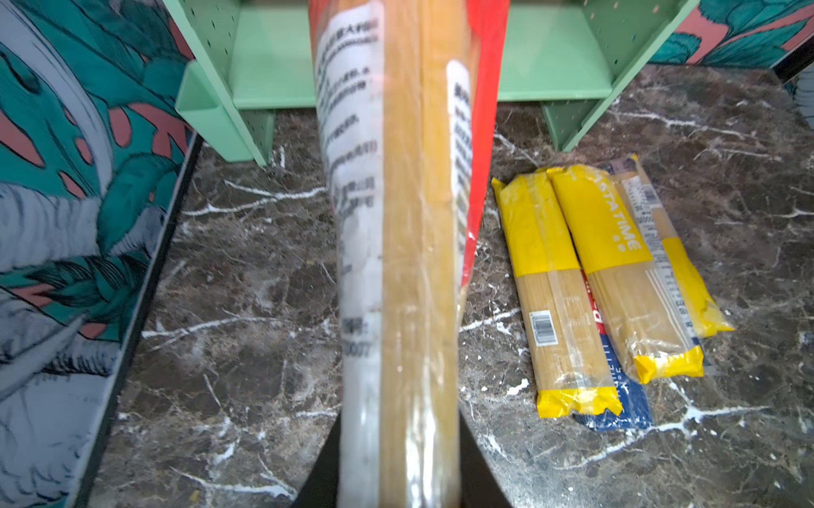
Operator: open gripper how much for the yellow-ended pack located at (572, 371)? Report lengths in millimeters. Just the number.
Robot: 79
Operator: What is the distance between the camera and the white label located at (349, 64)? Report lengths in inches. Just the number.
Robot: 3.0
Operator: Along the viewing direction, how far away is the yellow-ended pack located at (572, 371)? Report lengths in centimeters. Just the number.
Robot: 32.2
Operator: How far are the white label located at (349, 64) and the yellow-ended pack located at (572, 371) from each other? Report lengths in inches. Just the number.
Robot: 14.5
